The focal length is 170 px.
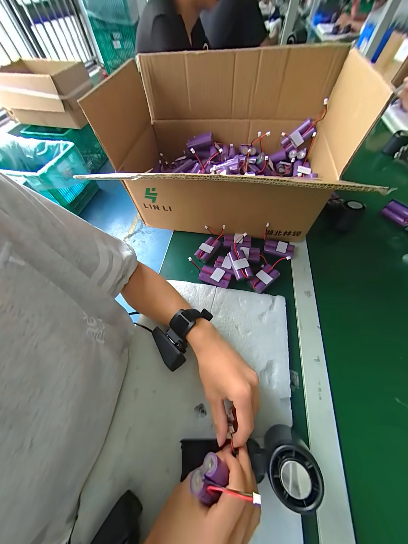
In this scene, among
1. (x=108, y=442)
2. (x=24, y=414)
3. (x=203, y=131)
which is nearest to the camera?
(x=24, y=414)

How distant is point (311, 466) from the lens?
0.186 meters

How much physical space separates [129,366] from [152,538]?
6.97 inches

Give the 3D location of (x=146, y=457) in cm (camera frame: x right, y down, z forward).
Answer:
(-7.9, 25.6, 23.6)

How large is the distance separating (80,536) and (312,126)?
30.44 inches

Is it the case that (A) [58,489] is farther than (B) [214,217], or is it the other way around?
(B) [214,217]

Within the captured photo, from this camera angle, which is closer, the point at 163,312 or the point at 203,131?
the point at 163,312

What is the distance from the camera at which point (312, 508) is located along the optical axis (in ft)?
0.569

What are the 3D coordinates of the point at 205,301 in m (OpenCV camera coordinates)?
(0.004, 0.060, 0.347)

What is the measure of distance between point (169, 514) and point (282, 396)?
191 mm

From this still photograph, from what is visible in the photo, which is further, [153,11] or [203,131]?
[153,11]

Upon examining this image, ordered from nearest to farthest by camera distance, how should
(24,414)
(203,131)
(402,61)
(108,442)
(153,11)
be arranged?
(24,414), (108,442), (203,131), (153,11), (402,61)

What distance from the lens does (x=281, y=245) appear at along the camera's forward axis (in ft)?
1.310

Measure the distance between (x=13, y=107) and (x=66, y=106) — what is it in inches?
20.32

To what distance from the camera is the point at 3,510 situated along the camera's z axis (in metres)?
0.133

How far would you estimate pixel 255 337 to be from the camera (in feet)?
1.017

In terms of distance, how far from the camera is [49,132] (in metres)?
1.533

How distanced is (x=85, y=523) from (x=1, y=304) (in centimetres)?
29.0

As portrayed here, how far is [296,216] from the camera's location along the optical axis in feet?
1.168

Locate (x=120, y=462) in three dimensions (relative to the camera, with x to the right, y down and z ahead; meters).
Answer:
(-0.112, 0.255, 0.230)

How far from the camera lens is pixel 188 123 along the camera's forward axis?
1.418 ft

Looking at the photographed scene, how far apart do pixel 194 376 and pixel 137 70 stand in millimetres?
620

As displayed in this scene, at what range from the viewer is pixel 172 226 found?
44.6cm
